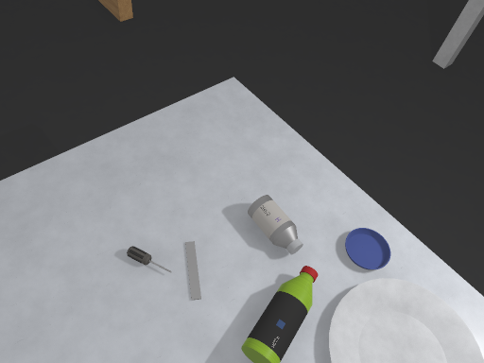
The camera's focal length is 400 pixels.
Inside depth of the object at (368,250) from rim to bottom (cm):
1.3
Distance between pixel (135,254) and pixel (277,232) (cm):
25.8
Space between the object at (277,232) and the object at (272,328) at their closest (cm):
3.3
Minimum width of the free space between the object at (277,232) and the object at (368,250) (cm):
8.9
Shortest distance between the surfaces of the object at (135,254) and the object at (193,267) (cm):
3.0
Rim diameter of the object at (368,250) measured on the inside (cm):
8.6
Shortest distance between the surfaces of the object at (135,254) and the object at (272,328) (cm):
17.3
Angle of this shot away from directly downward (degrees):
37
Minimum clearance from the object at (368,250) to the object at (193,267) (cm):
28.6
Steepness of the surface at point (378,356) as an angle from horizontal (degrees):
0
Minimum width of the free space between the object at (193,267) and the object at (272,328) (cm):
10.5
